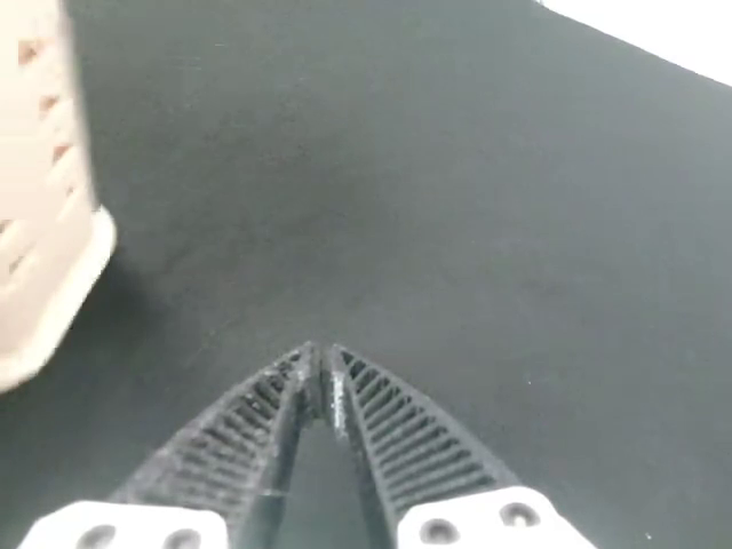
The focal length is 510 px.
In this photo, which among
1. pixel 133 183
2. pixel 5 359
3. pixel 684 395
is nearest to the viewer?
pixel 5 359

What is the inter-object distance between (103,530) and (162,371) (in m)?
0.10

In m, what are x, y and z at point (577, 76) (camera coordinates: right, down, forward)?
(0.136, -0.137, 0.357)

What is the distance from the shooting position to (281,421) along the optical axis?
4.06 inches

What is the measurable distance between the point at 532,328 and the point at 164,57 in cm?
20.8

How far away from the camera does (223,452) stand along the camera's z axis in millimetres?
92

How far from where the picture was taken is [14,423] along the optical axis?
142 mm

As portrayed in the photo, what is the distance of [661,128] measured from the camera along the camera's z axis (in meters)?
0.36

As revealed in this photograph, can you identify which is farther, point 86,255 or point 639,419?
point 639,419

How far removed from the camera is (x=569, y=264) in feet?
0.89

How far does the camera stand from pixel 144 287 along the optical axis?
0.574 feet

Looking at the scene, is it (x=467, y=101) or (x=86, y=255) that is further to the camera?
(x=467, y=101)

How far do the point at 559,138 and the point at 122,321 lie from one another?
0.863 ft

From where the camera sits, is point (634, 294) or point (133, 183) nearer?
point (133, 183)

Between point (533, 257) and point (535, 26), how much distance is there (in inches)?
8.00

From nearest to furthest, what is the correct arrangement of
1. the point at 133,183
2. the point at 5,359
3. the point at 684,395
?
the point at 5,359
the point at 133,183
the point at 684,395

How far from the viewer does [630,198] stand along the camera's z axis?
316mm

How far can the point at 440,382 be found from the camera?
0.21 meters

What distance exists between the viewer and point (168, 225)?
0.623 feet

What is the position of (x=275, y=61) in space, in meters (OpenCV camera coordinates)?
(-0.052, -0.106, 0.257)

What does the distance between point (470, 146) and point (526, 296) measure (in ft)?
0.29

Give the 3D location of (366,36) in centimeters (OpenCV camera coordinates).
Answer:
(-0.7, -13.7, 29.6)

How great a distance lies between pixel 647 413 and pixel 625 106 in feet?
0.72
